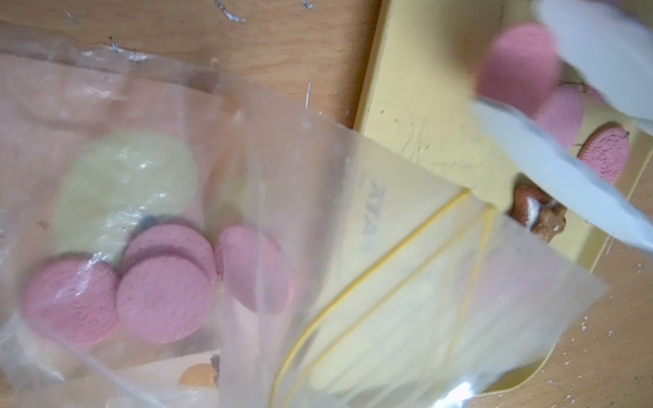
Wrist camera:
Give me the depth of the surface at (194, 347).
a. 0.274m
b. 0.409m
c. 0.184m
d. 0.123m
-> c
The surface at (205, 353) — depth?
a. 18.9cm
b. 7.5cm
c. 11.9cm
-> a
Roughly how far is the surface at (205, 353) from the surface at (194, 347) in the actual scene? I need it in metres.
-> 0.007m.
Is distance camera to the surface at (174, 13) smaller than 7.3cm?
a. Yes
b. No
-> b
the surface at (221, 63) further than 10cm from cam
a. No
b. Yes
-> b
